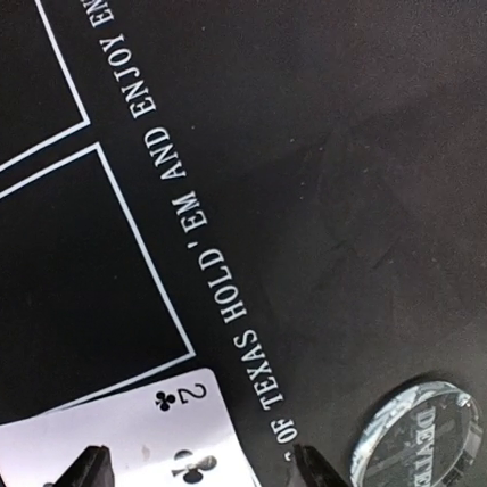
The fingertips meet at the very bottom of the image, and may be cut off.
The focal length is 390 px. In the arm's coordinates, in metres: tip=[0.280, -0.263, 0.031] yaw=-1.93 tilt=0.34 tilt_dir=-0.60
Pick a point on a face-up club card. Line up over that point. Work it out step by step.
Face-up club card: at (181, 467)
Spot straight below the gripper: (194, 423)
Offset right in the image ≈ -0.005 m
Offset up in the image ≈ -0.018 m
Image right, in the arm's axes = (cos(yaw), sin(yaw)) = (cos(-1.93), sin(-1.93)) = (-0.352, -0.936)
Image up, in the arm's axes = (-sin(yaw), cos(yaw)) = (0.936, -0.352)
Move = offset right × image right + offset up × image up = -0.005 × (-0.352, -0.936) + (-0.018) × (0.936, -0.352) = (-0.015, 0.011) m
Target = tip + move = (0.280, -0.263) + (-0.015, 0.011) = (0.265, -0.252) m
Length of the move = √((-0.015)² + 0.011²) = 0.019 m
Lined up before moving (within 0.02 m)? 0.019 < 0.02, so yes
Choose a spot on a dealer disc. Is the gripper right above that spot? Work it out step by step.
Dealer disc: at (419, 446)
Spot straight below the gripper: (194, 423)
Offset right in the image ≈ 0.086 m
Offset up in the image ≈ -0.021 m
Image right, in the arm's axes = (cos(yaw), sin(yaw)) = (cos(-1.93), sin(-1.93)) = (-0.352, -0.936)
Image up, in the arm's axes = (-sin(yaw), cos(yaw)) = (0.936, -0.352)
Move = offset right × image right + offset up × image up = 0.086 × (-0.352, -0.936) + (-0.021) × (0.936, -0.352) = (-0.050, -0.073) m
Target = tip + move = (0.280, -0.263) + (-0.050, -0.073) = (0.230, -0.336) m
Length of the move = √((-0.050)² + (-0.073)²) = 0.088 m
Lined up (within 0.02 m)? 0.088 ≥ 0.02, so no
